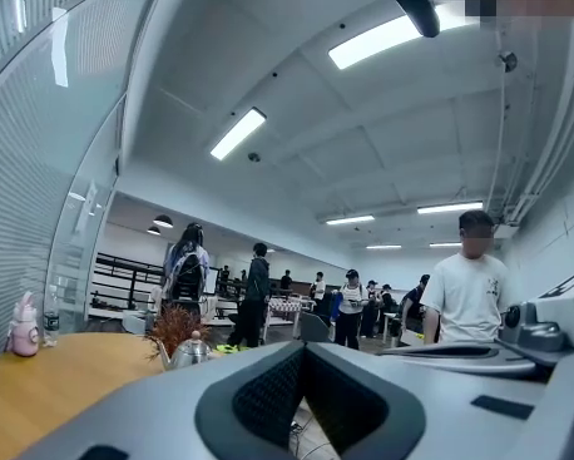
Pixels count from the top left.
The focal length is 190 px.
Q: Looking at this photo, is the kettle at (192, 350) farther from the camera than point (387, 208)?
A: No
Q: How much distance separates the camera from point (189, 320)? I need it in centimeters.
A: About 62.1 centimeters
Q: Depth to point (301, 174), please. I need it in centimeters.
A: About 441.4 centimeters
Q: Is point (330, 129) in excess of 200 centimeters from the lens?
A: Yes
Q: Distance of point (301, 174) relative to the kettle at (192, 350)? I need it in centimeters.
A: About 434.7 centimeters
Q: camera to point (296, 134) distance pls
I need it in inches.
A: About 129.5 inches
